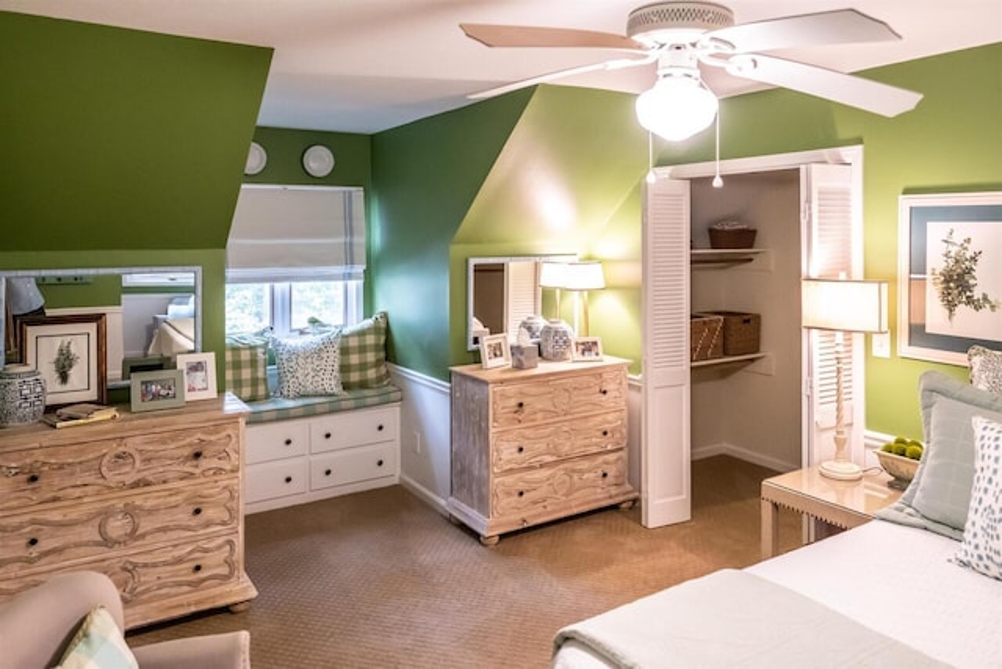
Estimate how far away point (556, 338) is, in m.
4.539
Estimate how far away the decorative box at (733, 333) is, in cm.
521.9
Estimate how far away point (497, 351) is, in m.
4.422
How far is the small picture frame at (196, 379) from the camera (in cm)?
355.7
